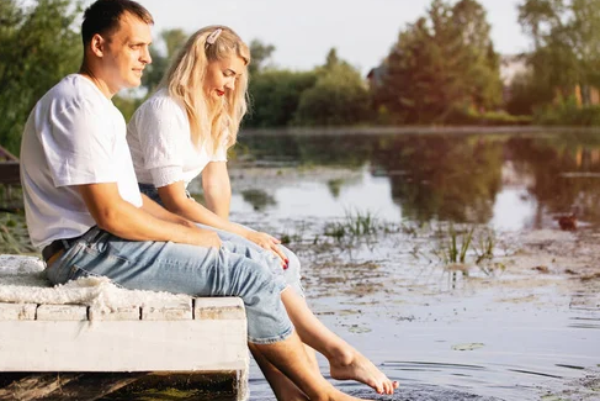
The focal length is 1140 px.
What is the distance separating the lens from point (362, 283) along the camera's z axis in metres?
7.56

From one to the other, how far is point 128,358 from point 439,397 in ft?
4.96

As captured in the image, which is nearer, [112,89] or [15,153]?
[112,89]

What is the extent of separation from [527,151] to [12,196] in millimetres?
17826

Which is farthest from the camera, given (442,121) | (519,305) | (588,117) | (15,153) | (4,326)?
(442,121)

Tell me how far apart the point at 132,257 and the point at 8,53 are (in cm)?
1241

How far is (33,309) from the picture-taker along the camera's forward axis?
3.56 m

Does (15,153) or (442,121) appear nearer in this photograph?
(15,153)

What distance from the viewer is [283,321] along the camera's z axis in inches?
151

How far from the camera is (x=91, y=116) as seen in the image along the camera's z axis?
12.0 feet

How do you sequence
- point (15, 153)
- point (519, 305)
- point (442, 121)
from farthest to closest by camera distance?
1. point (442, 121)
2. point (15, 153)
3. point (519, 305)

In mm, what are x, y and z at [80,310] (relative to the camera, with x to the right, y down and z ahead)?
(-689, 345, 3572)

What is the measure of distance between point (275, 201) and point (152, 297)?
11033mm

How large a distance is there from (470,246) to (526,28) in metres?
52.4

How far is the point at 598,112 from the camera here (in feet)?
171

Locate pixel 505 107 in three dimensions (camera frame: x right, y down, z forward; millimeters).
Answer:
(12199, -5479, 67383)

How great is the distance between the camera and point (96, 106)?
3675 millimetres

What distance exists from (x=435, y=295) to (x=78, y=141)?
3.81 m

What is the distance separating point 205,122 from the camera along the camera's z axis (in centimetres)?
443

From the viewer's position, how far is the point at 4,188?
13330 millimetres

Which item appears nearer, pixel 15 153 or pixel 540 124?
pixel 15 153

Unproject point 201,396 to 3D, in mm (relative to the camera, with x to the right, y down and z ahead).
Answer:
(-412, 818, 4744)

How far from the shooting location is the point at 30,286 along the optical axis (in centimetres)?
377
